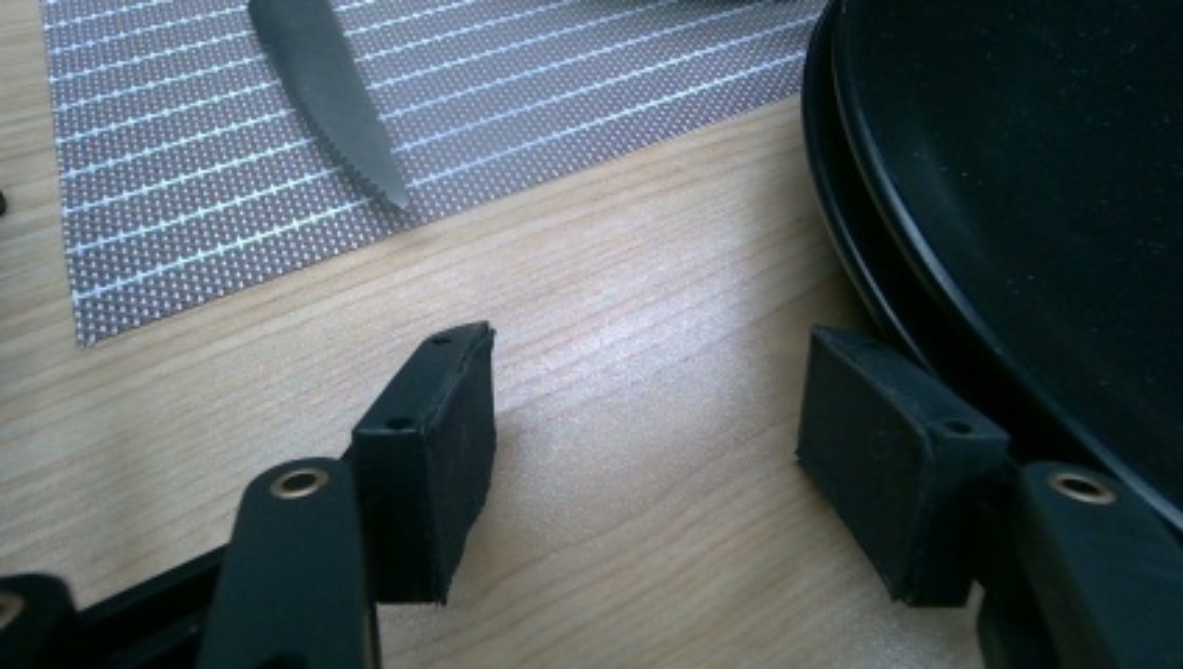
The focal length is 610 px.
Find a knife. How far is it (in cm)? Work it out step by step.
Pixel: (297, 34)
Edges: (304, 115), (362, 86)
Apparent size = √((362 - 304)² + (115 - 86)²) = 65 px
Physical size ≈ 1.7 cm
Distance = focal length · physical size / apparent size = 610 · 1.7 / 65 = 16.0 cm
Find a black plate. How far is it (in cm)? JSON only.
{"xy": [1011, 98], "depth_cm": 12.7}
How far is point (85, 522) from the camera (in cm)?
9.8
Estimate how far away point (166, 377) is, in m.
0.11
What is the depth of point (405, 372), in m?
0.08
